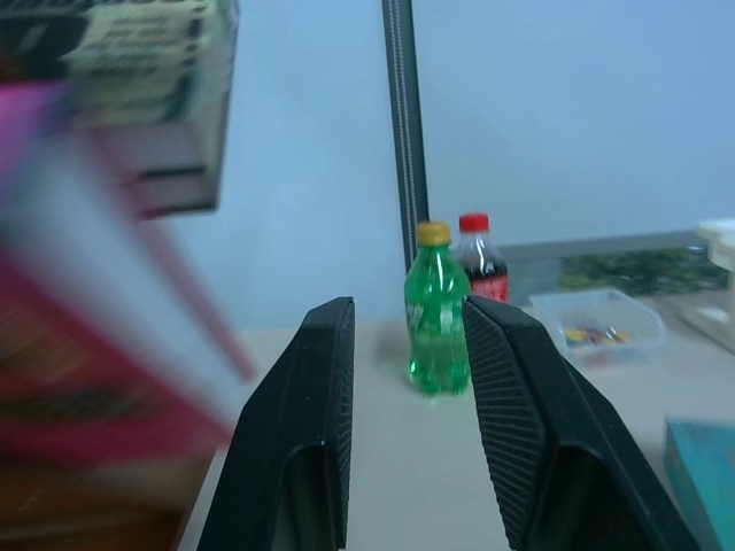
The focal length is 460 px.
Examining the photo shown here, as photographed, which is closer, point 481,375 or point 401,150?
point 481,375

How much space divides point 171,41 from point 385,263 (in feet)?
1.991

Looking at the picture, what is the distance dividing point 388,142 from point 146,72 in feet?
1.998

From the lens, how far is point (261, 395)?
68mm

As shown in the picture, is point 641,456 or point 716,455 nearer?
point 641,456

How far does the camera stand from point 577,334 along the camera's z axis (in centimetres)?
49.5

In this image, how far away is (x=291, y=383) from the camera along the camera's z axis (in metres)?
0.069

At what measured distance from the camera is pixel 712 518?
22.7 centimetres

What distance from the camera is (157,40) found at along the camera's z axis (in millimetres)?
229

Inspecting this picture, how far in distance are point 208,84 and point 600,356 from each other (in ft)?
1.404

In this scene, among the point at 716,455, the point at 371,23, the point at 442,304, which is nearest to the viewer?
the point at 716,455

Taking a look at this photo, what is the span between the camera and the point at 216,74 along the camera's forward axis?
0.233m

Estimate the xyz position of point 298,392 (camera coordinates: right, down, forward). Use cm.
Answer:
(-1.0, 1.7, 6.7)

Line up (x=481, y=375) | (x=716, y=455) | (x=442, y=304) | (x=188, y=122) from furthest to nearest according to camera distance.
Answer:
(x=442, y=304) > (x=716, y=455) > (x=188, y=122) > (x=481, y=375)

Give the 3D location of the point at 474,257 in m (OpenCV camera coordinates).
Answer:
(0.108, -0.018, 0.456)

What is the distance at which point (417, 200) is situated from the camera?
802 mm

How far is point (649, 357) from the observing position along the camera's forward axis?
0.458 metres

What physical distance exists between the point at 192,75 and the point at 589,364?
43.3 cm

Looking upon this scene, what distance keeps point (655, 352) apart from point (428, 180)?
44.9cm

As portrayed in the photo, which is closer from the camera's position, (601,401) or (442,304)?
(601,401)

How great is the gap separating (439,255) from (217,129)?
0.246 metres

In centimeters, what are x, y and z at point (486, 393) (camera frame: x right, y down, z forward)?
(2.3, 2.3, 8.6)

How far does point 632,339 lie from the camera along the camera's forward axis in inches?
19.12
